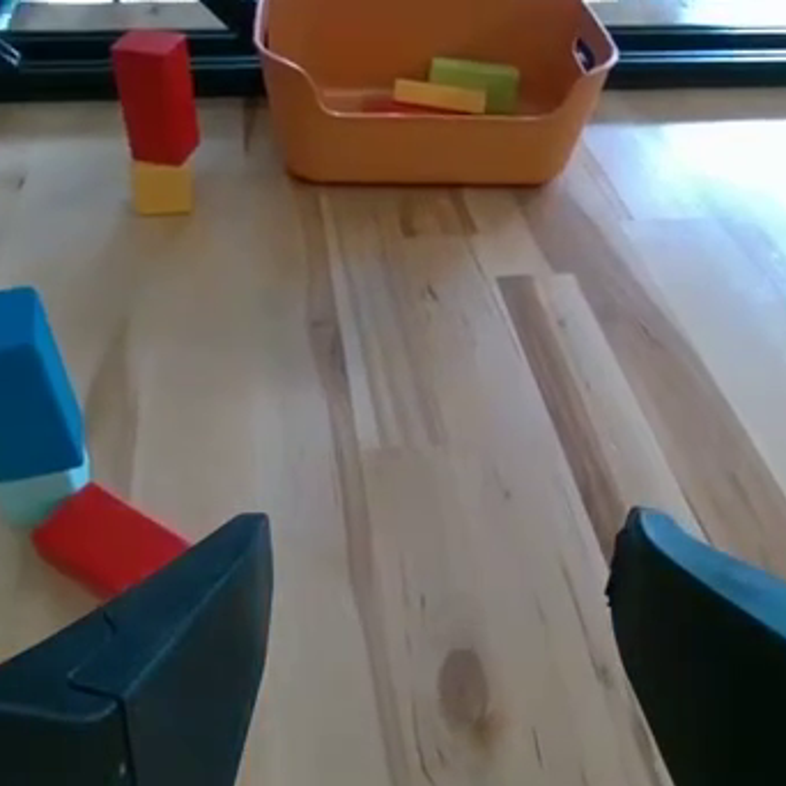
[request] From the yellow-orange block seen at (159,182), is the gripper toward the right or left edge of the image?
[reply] right
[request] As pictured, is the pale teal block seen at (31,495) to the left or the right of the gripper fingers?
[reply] left
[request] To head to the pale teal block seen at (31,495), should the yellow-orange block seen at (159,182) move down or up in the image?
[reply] down
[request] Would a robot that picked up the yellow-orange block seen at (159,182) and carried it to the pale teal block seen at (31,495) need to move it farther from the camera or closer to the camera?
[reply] closer
